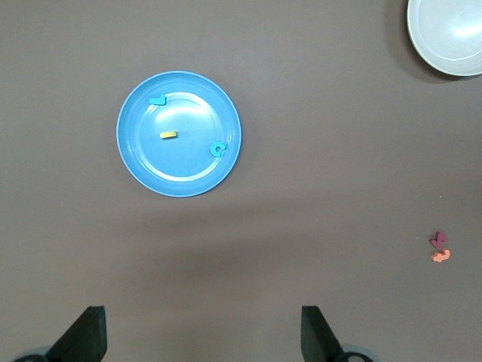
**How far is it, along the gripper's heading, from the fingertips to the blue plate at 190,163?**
approximately 39.1 centimetres

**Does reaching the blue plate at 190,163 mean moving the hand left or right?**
left

